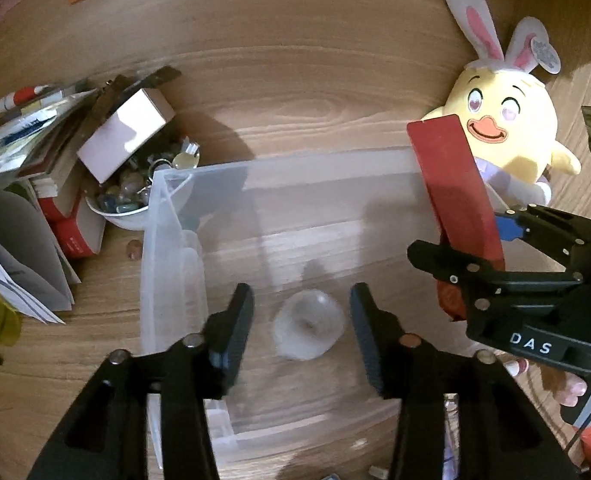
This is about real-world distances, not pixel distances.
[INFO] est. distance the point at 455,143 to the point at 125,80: 25 cm
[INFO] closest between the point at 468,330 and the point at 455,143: the point at 468,330
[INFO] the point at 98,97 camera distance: 12 cm
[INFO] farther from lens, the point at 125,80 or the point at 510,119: the point at 510,119
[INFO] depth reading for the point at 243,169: 16 cm
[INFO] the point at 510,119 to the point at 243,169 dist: 26 cm
